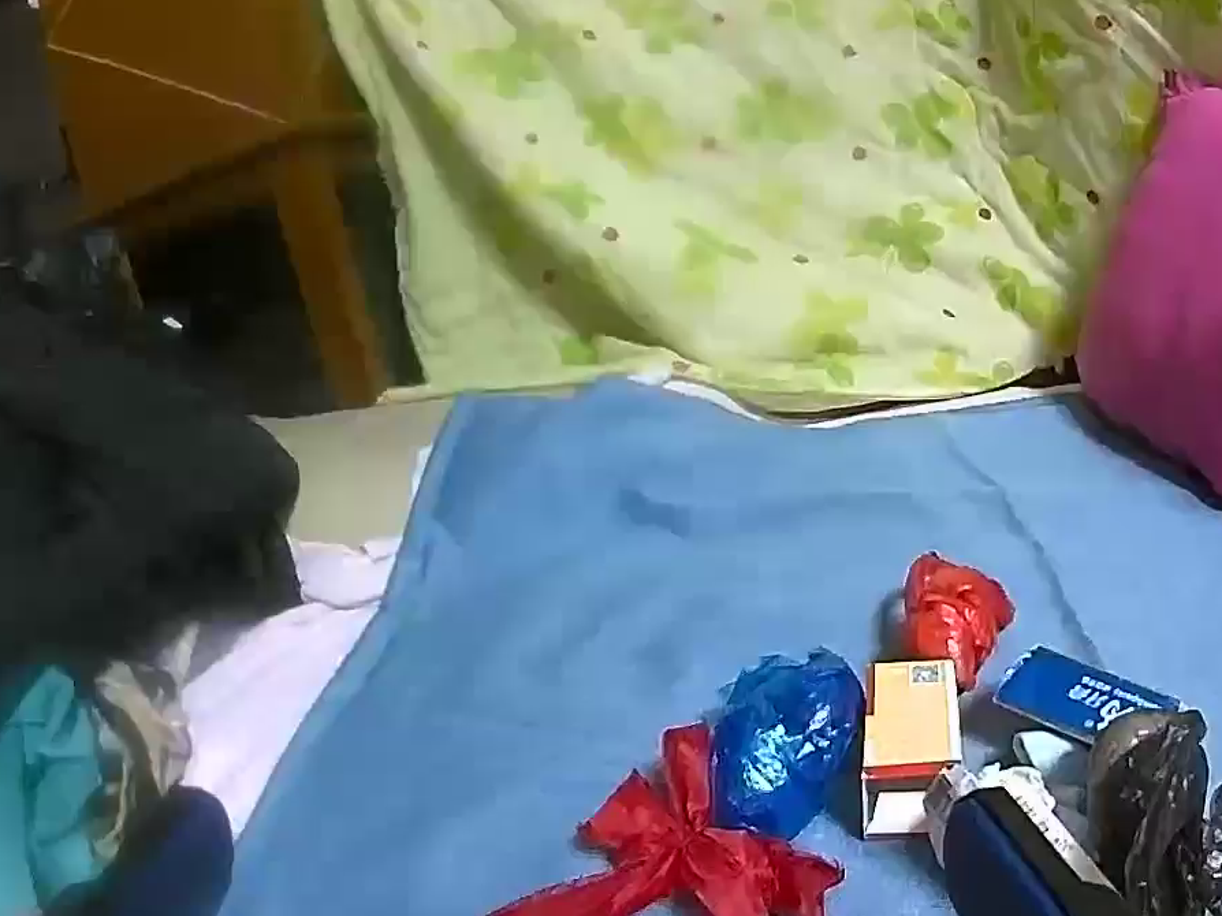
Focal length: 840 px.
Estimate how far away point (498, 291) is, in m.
1.13
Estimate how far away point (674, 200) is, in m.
0.99
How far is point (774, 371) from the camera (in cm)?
93.1
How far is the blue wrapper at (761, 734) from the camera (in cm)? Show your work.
Actual size ≈ 6.9 cm
Opposite edges: (711, 724), (849, 754)
Size in the image = √((849 - 711)² + (754 - 724)²) = 141 px
Distance = focal length × actual size / size in the image = 840 × 6.9 / 141 = 41.1 cm
